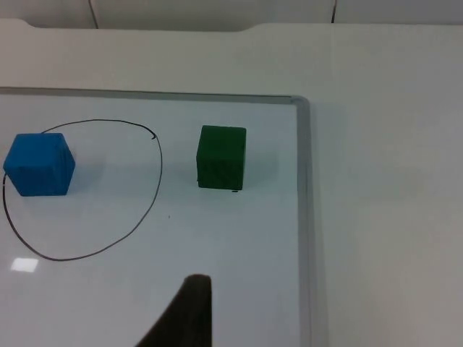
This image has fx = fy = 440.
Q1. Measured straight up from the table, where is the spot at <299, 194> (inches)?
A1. 0.0 in.

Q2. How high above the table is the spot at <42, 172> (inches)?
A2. 1.7 in.

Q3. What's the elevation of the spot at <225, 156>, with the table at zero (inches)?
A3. 2.0 in.

